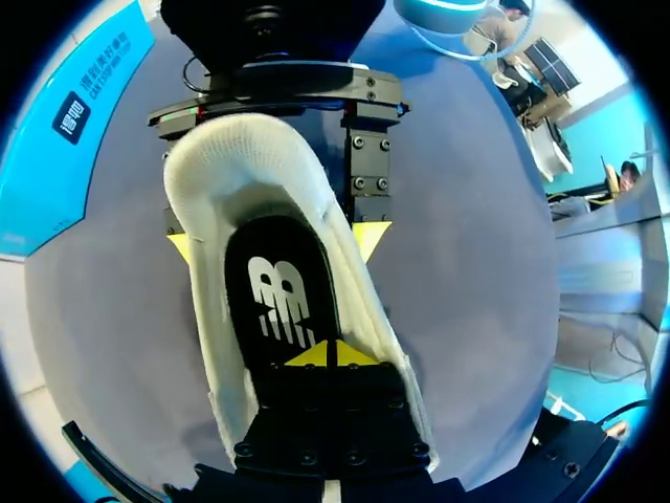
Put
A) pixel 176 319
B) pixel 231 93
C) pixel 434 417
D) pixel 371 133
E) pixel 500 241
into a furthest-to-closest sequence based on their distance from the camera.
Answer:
pixel 500 241, pixel 434 417, pixel 176 319, pixel 371 133, pixel 231 93

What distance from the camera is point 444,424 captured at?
6.52 inches

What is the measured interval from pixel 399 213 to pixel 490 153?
0.175 metres

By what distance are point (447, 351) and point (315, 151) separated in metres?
0.211

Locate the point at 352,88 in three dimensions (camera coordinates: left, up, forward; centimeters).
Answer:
(-0.9, 7.5, 7.7)

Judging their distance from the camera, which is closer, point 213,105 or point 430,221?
point 213,105

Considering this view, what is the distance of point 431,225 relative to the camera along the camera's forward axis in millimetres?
178

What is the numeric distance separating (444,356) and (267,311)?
0.529ft

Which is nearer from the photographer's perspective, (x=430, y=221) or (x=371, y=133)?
(x=371, y=133)

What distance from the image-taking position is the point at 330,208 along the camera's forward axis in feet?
0.234

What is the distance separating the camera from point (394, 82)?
0.262 ft

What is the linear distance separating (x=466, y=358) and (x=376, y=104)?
22.5 cm

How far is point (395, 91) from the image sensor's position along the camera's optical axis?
81 millimetres

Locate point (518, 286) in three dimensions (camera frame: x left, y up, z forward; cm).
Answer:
(-22.2, -3.6, 19.5)

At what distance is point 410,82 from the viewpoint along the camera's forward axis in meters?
0.196

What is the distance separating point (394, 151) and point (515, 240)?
0.181 m

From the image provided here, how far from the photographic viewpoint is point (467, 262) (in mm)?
182

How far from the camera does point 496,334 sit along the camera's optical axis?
184 mm

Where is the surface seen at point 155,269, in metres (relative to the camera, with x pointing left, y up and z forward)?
(0.145, -0.011, 0.138)

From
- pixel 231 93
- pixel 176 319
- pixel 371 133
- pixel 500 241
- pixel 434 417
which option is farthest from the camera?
pixel 500 241

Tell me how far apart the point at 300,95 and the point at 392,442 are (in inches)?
5.06

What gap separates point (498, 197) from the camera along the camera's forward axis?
199 millimetres
